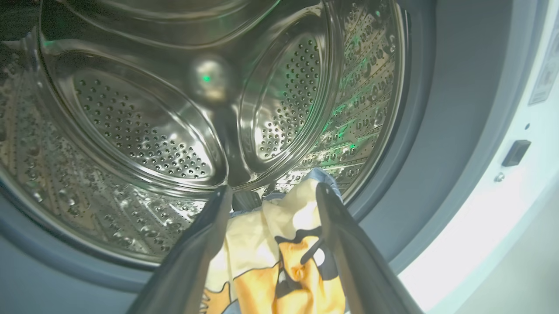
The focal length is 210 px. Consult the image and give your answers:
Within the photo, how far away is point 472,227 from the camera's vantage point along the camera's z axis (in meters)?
0.163

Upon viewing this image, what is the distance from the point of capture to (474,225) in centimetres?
16.3

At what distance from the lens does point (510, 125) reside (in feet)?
0.364

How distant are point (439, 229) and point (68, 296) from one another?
0.849ft

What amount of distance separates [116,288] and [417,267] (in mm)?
240

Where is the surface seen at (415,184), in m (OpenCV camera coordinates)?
(0.105, 0.026, 0.163)

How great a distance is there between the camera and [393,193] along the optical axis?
0.599 feet

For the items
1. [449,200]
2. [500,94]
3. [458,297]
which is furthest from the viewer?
[458,297]

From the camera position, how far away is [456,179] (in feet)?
0.447

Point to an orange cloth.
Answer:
(270, 252)

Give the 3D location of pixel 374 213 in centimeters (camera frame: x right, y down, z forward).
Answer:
(8.9, 5.9, 19.8)

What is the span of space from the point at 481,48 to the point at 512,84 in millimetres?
23

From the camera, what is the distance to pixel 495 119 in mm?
112

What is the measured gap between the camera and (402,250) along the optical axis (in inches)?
6.43

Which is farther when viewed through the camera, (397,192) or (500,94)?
(397,192)

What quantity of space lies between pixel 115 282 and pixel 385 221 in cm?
23.1

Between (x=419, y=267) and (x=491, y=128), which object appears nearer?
(x=491, y=128)

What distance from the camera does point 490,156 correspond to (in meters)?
0.121
